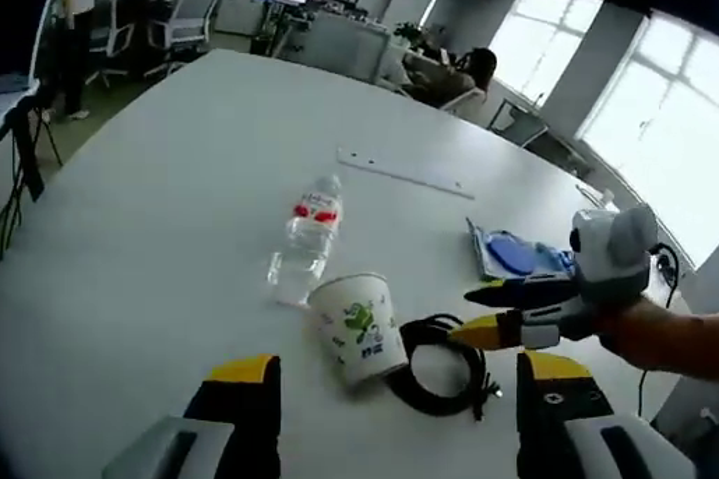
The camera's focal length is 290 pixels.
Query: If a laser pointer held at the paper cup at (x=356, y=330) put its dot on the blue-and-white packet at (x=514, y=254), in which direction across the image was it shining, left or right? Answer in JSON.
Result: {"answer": "right"}
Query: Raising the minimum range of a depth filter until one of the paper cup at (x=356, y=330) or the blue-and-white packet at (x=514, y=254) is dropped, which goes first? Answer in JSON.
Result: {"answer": "the paper cup"}
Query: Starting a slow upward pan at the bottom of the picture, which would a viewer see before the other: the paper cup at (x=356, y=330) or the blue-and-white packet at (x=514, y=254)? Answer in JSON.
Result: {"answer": "the paper cup"}
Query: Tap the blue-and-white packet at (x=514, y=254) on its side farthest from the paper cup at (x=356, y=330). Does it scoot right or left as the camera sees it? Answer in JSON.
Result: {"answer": "left"}
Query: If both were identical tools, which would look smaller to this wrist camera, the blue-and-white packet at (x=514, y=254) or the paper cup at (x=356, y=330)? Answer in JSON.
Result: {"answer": "the blue-and-white packet"}
